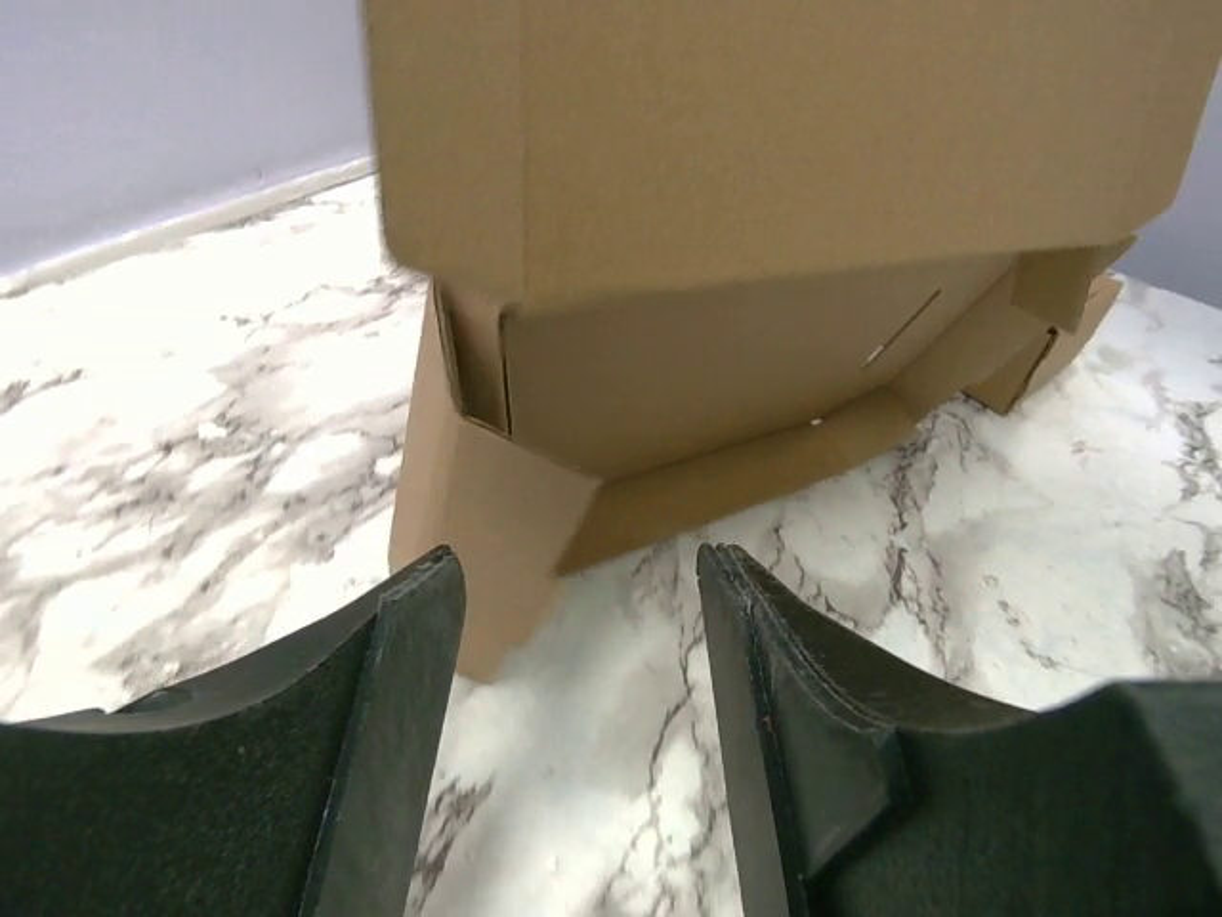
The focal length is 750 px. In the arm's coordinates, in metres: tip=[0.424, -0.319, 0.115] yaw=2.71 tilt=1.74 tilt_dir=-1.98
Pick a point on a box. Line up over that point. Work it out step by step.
Box: at (1037, 363)
Where the gripper would land: (553, 794)
Gap right in the picture ≈ 0.219 m
Gap up in the picture ≈ 0.204 m
Picture right, in the arm's axes = (cos(yaw), sin(yaw)) = (cos(2.71), sin(2.71)) = (-0.908, 0.418)
Picture up, in the arm's axes = (-sin(yaw), cos(yaw)) = (-0.418, -0.908)
Move = gap right × picture right + gap up × picture up = 0.219 × (-0.908, 0.418) + 0.204 × (-0.418, -0.908) = (-0.284, -0.094) m
Goal = tip + move = (0.424, -0.319) + (-0.284, -0.094) = (0.140, -0.413) m
Distance to move = √((-0.284)² + (-0.094)²) = 0.299 m
Lined up before the move (within 0.02 m)? 0.299 ≥ 0.02, so no
